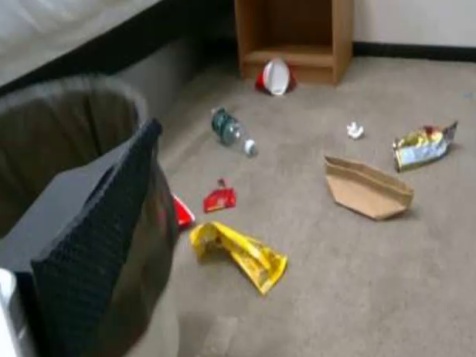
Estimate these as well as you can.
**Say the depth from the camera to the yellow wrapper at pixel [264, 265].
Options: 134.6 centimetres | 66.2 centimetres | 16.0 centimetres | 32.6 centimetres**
66.2 centimetres

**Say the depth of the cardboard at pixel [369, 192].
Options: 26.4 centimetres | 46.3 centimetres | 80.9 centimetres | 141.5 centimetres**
80.9 centimetres

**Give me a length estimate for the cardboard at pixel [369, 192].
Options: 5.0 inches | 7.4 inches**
7.4 inches

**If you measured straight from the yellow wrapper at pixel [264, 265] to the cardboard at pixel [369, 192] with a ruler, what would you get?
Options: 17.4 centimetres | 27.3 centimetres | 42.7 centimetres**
27.3 centimetres

